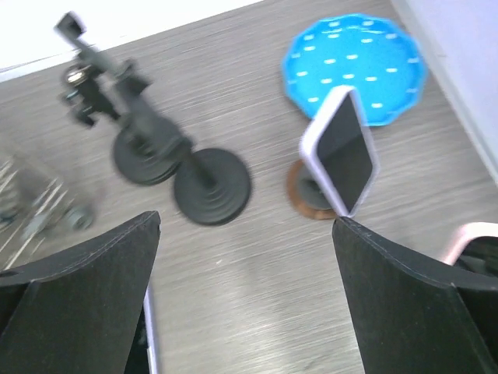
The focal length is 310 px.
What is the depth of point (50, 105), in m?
0.506
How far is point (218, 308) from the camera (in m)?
0.377
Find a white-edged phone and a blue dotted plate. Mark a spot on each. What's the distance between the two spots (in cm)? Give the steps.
White-edged phone: at (338, 153), depth ≈ 28.0 cm
Blue dotted plate: at (360, 51), depth ≈ 45.7 cm
Offset across the image ≈ 19.5 cm
Depth offset = 45.7 − 28.0 = 17.7 cm
Distance = √(offset across the image² + depth offset²) = √(19.5² + 17.7²) = 26.3 cm
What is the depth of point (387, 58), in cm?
44.6
